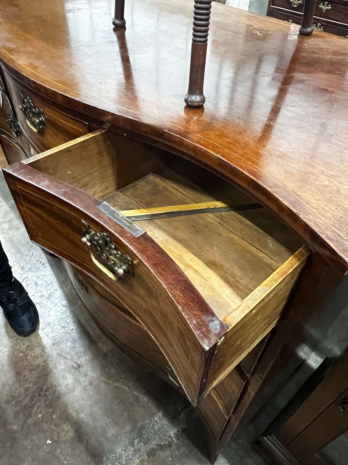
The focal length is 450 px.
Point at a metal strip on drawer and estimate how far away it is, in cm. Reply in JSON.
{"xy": [120, 219], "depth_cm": 60.8}
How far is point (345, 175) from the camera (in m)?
0.605
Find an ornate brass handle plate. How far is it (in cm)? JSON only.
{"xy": [106, 254], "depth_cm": 64.0}
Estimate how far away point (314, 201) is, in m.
0.566
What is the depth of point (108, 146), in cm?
80.6
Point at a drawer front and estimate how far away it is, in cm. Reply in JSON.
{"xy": [135, 293], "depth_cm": 64.4}
